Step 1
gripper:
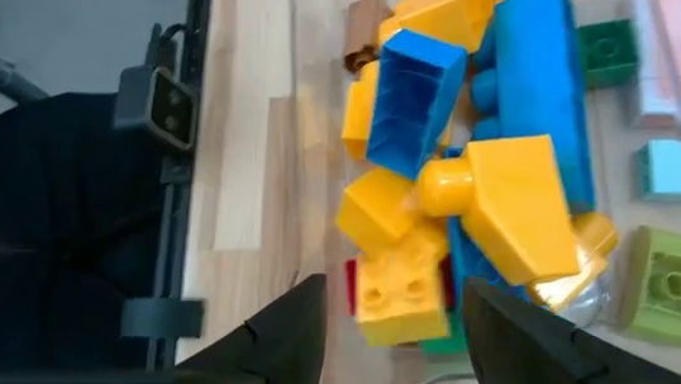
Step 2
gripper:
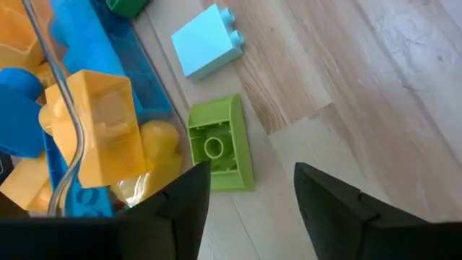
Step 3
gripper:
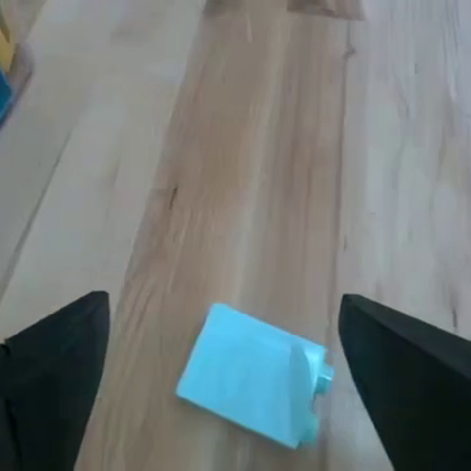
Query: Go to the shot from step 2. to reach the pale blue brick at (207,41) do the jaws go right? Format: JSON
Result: {"estimate": false}
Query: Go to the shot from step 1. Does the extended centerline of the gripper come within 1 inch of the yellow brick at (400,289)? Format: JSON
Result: {"estimate": false}
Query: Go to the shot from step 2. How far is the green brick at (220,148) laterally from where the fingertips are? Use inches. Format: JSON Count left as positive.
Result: {"left_in": 0.7}
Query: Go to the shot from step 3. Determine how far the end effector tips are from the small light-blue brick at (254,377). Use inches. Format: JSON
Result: {"estimate_in": 1.4}
